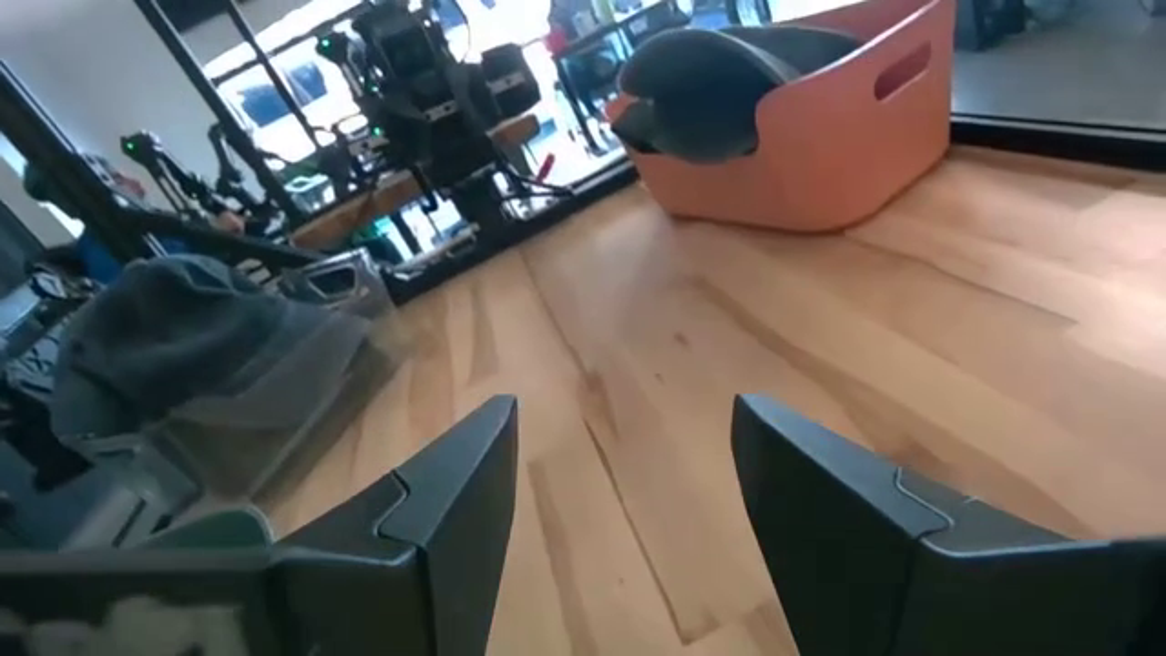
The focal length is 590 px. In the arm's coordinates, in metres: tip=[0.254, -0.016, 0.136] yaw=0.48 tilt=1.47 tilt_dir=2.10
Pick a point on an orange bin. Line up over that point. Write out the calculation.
Orange bin: at (851, 124)
Spot straight below the gripper: below the image
Offset right in the image ≈ 0.155 m
Offset up in the image ≈ 0.314 m
Image right, in the arm's axes = (cos(yaw), sin(yaw)) = (cos(0.48), sin(0.48)) = (0.887, 0.462)
Image up, in the arm's axes = (-sin(yaw), cos(yaw)) = (-0.462, 0.887)
Move = offset right × image right + offset up × image up = 0.155 × (0.887, 0.462) + 0.314 × (-0.462, 0.887) = (-0.008, 0.350) m
New position = tip + move = (0.254, -0.016) + (-0.008, 0.350) = (0.246, 0.334) m
Distance to move = √((-0.008)² + 0.350²) = 0.350 m
Lined up before moving (within 0.02 m)? 0.350 ≥ 0.02, so no
